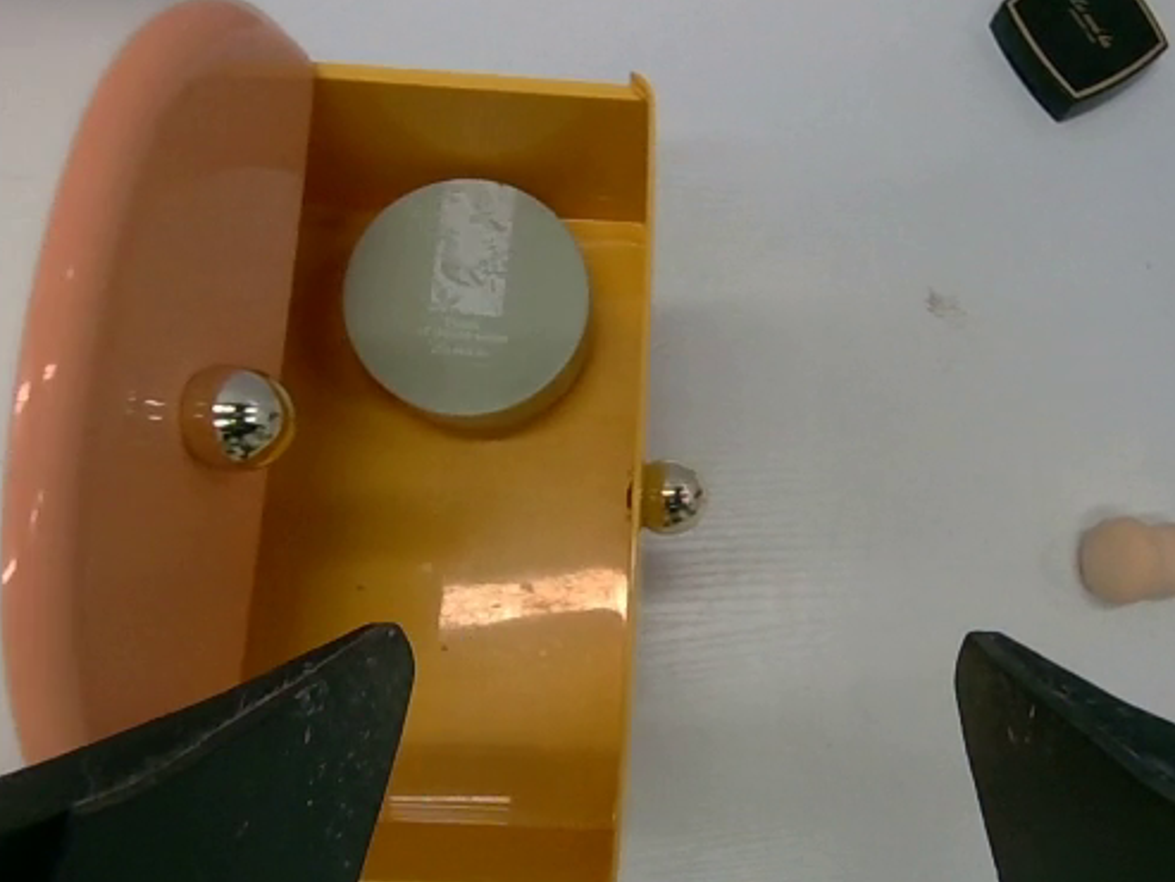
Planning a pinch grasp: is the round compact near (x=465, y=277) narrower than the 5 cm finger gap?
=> no
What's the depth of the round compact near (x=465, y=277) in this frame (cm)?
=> That's 28.8 cm.
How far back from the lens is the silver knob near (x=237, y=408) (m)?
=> 0.193 m from the camera.
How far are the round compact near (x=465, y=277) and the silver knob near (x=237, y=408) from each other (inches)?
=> Best guess: 4.4 in.
